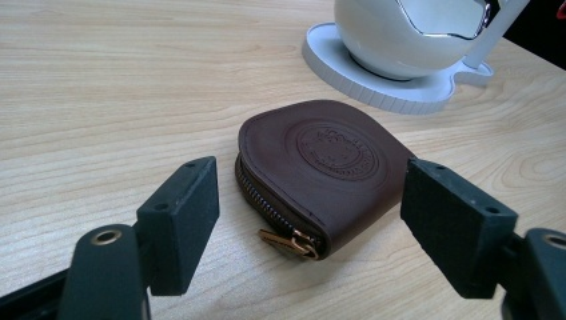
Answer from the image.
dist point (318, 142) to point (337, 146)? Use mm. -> It comes to 11 millimeters.
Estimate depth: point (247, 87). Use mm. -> Roughly 241 millimeters from the viewpoint.
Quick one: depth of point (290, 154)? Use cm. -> It's roughly 15.4 centimeters from the lens.
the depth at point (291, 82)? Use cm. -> It's roughly 26.5 centimeters from the lens.
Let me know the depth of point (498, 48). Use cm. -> Maybe 50.8 centimeters.
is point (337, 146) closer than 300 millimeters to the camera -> yes
